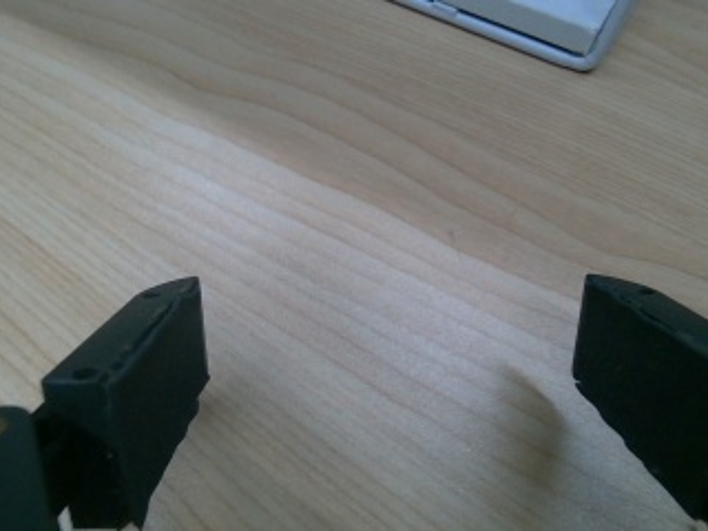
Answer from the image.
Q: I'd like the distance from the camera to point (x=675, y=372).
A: It's about 6.9 cm away.
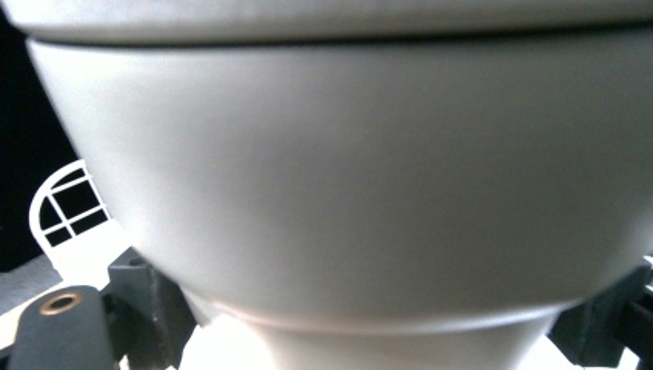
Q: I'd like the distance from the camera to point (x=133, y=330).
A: It's about 8.4 cm away.
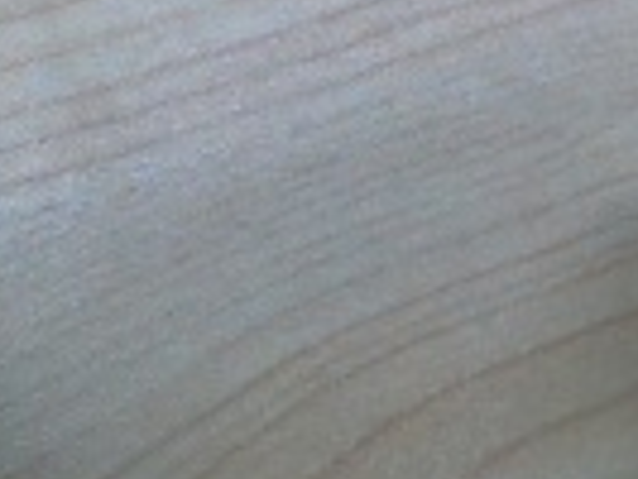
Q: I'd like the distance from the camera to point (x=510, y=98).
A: It's about 11.3 cm away.
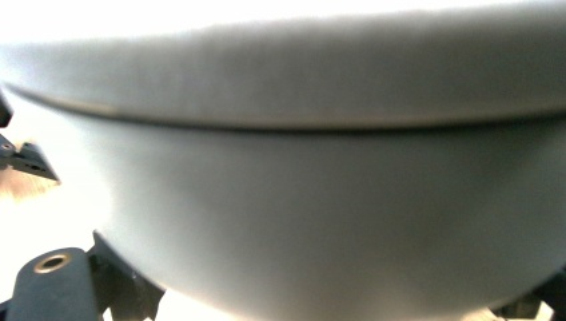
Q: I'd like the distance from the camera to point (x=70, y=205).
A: It's about 22.5 cm away.
